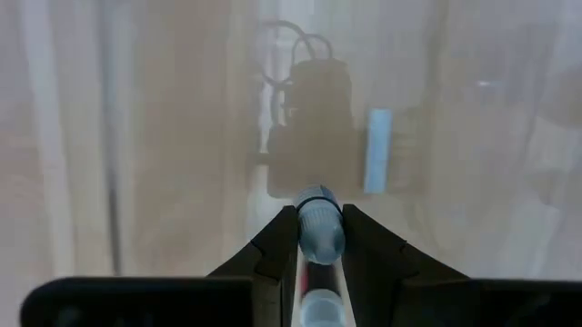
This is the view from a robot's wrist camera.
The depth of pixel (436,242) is 14.7 cm.
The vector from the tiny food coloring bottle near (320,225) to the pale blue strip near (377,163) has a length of 6.0 cm.
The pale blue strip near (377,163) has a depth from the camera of 14.0 cm.
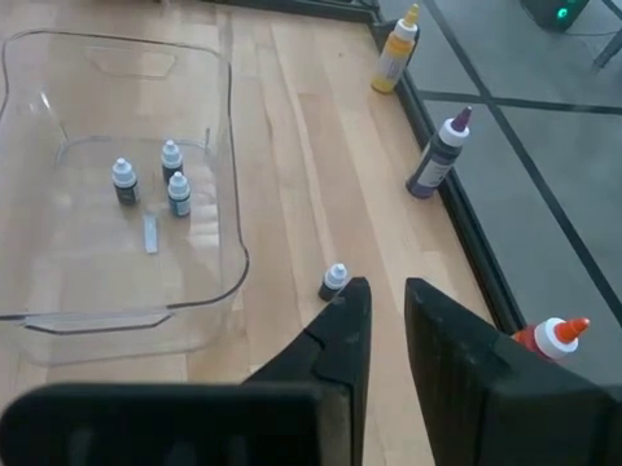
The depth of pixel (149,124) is 46.0 cm.
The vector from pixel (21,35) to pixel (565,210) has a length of 202.8 cm.
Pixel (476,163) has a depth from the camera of 186.4 cm.
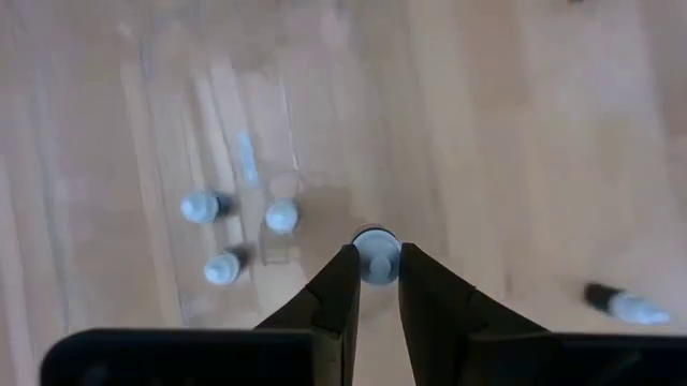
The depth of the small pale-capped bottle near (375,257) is 10.8 cm.
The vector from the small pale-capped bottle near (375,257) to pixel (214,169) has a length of 16.3 cm.
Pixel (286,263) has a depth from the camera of 23.5 cm.
